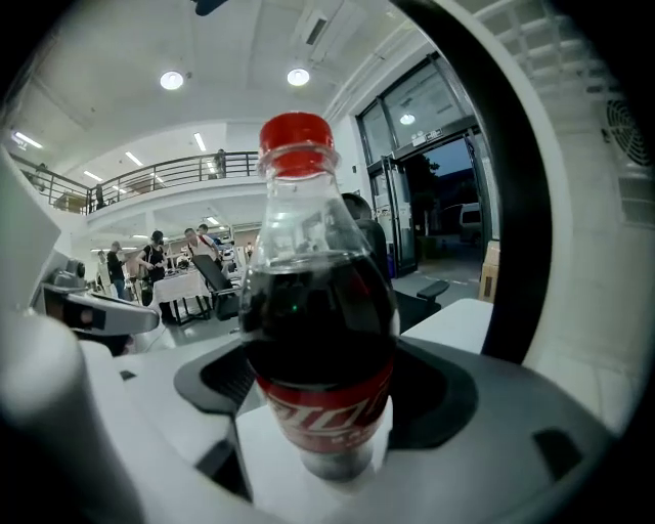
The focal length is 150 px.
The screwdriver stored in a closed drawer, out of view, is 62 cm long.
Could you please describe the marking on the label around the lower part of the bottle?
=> The label has large white lettering on a red background.
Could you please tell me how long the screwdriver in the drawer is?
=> 62 cm long
How far into the scene is the point at 223,237, counting from the camera?
=> 13.2 ft.
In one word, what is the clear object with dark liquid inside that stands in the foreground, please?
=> Bottle
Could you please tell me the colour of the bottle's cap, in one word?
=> Red
